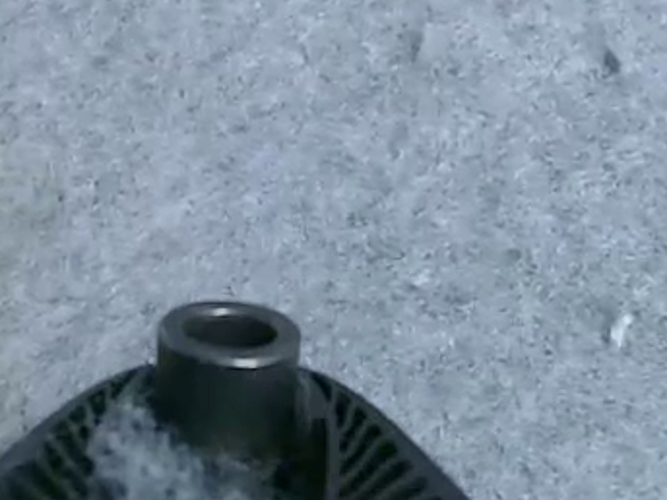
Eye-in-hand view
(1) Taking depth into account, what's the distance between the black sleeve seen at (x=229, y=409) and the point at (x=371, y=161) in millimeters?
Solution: Around 163 millimetres.
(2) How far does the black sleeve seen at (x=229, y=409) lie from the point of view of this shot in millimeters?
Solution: Around 107 millimetres.
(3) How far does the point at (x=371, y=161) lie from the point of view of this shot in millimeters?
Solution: Around 261 millimetres.
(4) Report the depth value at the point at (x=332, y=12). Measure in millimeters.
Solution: Around 284 millimetres.
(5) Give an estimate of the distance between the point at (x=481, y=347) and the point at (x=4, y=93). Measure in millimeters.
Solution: Around 175 millimetres.
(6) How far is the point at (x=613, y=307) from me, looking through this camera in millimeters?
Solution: Around 237 millimetres.
